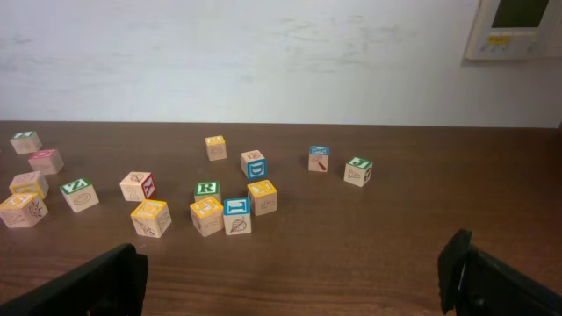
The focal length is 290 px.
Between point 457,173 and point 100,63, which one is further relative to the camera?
point 100,63

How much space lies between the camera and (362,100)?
2.017ft

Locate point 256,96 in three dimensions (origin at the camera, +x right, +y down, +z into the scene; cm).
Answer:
(-4.7, -13.2, 61.9)

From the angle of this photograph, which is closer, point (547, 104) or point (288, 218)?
point (288, 218)

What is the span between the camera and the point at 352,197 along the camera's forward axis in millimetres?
406

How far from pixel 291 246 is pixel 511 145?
0.507 metres

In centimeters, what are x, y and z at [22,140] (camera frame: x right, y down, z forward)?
(-46.8, -3.1, 51.6)

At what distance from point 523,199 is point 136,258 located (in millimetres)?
501

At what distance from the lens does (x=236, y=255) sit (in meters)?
0.312

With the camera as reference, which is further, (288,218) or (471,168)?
(471,168)

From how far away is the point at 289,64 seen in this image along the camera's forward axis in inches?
23.03

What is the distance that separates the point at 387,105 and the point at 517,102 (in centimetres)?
26.9

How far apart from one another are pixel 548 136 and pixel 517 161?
0.568ft

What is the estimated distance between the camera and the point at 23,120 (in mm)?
658

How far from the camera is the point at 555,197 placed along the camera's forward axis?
403 millimetres

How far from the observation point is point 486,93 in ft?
1.943

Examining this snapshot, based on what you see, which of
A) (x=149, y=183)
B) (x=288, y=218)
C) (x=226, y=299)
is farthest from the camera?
(x=149, y=183)

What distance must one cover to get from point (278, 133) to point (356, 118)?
18.3cm

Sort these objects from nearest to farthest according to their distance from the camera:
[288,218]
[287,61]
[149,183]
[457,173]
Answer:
[288,218], [149,183], [457,173], [287,61]

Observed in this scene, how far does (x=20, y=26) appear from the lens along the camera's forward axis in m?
0.565

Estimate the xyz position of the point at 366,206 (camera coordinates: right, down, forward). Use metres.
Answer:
(0.120, 0.068, 0.388)

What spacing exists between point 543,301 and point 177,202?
0.392 meters

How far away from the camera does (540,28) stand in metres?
0.507
